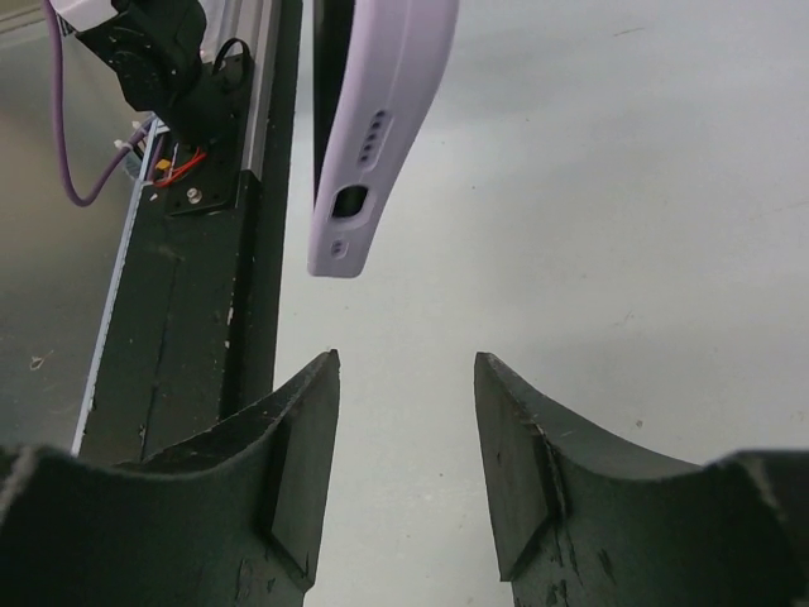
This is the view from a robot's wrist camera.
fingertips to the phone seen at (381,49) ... 104 mm
